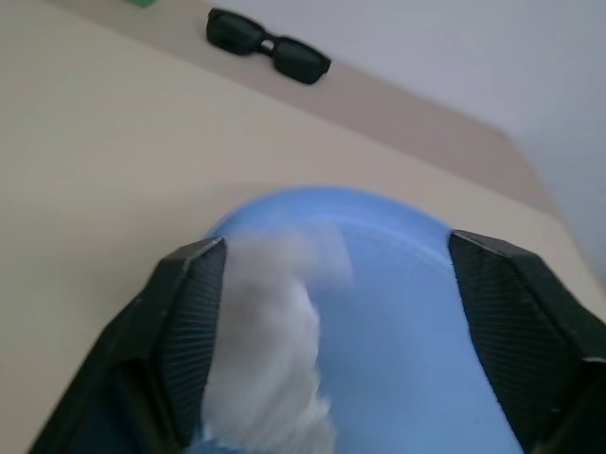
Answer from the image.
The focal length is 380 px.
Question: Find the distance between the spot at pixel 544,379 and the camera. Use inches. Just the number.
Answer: 2.5

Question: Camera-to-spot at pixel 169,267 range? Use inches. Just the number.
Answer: 2.9

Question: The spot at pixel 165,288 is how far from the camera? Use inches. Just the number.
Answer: 2.7

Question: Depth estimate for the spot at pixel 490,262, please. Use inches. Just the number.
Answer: 3.1

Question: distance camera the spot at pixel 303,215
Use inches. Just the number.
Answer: 8.1

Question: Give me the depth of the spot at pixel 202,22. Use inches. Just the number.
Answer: 17.8

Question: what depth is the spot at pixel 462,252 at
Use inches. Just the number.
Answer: 3.6

